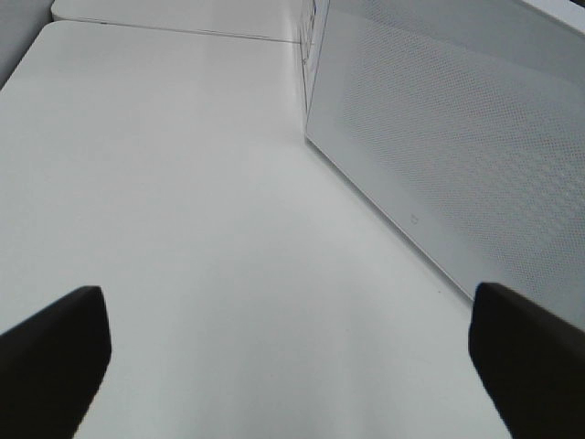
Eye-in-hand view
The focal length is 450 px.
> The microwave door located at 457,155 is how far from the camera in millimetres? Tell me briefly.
About 348 millimetres.
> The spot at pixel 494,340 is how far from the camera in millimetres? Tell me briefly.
About 110 millimetres.
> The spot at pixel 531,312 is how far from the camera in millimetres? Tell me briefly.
About 99 millimetres.
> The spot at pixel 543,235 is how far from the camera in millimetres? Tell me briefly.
About 309 millimetres.
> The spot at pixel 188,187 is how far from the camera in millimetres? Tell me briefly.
About 451 millimetres.
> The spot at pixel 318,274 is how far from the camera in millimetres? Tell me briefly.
About 394 millimetres.
